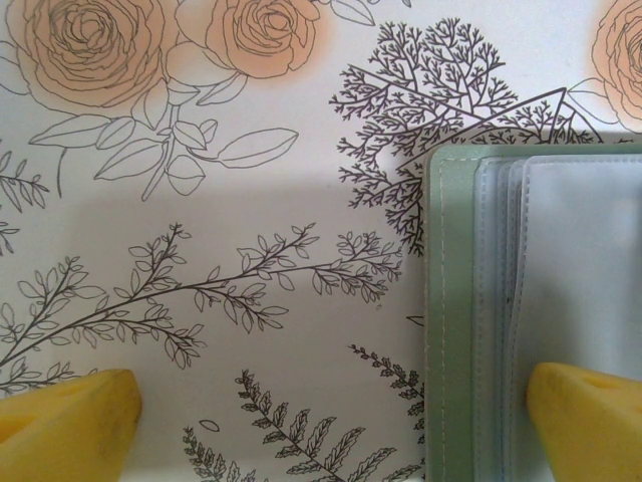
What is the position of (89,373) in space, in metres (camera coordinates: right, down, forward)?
(-0.058, 0.032, 0.095)

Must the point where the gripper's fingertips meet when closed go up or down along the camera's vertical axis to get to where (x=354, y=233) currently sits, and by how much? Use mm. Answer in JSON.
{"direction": "up", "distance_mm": 36}

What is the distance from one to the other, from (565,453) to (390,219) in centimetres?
6.2

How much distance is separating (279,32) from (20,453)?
0.099 metres

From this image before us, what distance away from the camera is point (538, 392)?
89 mm

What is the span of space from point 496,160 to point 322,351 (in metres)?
0.062

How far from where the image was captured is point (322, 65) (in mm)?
98

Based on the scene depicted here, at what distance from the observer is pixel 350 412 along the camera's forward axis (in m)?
0.099

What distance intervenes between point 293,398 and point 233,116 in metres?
0.072

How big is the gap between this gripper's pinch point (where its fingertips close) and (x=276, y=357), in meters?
0.015

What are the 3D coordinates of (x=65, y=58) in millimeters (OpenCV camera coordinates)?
(-63, -44, 94)

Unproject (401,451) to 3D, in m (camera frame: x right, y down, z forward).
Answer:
(0.020, 0.054, 0.100)

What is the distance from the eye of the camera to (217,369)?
0.097 m

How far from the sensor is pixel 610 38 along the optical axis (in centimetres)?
10.3

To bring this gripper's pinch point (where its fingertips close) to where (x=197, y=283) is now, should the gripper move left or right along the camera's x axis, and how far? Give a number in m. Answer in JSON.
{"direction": "left", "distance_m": 0.033}

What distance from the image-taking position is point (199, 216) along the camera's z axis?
96mm

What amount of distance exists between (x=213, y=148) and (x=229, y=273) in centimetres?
3.1

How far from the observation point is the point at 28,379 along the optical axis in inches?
3.71

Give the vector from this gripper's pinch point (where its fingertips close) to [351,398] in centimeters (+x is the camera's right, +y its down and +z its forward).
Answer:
(0.5, 0.6, 0.6)

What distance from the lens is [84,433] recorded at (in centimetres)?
7.5

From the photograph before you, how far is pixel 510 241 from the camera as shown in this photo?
0.089 metres
